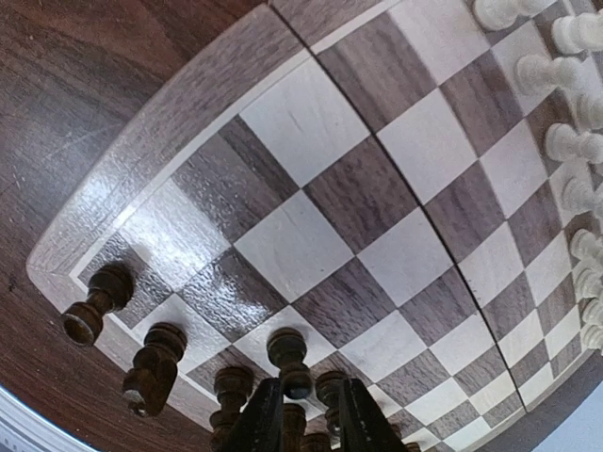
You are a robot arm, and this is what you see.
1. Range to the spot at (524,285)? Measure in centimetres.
12.6
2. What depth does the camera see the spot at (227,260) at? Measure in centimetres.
10.6
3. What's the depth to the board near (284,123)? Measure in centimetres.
9.4
